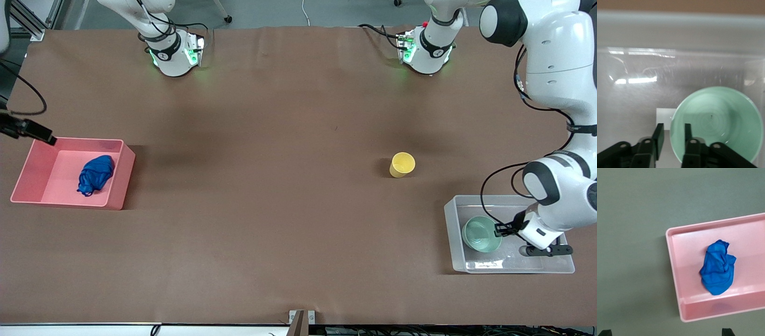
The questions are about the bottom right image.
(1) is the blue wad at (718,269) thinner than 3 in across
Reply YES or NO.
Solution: NO.
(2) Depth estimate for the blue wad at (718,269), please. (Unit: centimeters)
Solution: About 53.0 cm.
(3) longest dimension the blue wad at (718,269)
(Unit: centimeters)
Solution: About 15.9 cm.
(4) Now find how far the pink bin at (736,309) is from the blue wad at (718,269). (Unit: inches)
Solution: About 4.8 in.
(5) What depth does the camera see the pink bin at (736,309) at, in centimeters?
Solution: About 49.3 cm.
